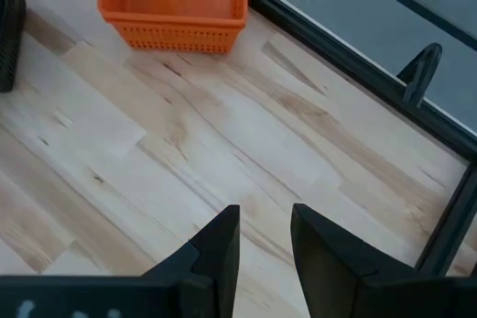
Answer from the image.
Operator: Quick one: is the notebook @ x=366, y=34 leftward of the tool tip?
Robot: I don't see a notebook.
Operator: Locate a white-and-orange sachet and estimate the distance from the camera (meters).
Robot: There isn't a white-and-orange sachet in this view.
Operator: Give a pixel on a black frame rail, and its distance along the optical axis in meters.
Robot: x=455, y=148, 0.37 metres
